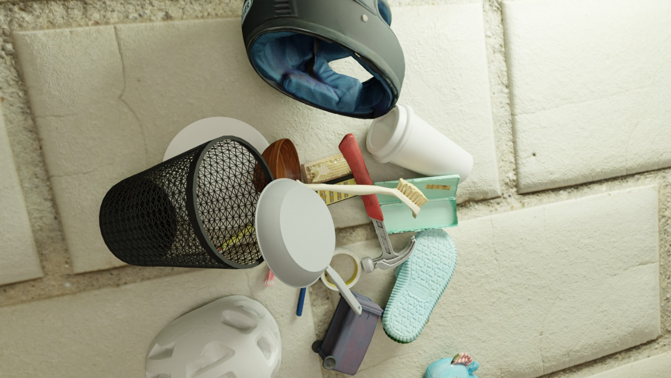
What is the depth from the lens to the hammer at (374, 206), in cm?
101.8
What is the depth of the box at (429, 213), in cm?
105.9
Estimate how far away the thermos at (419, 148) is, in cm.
103.6
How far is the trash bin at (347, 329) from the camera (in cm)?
105.2
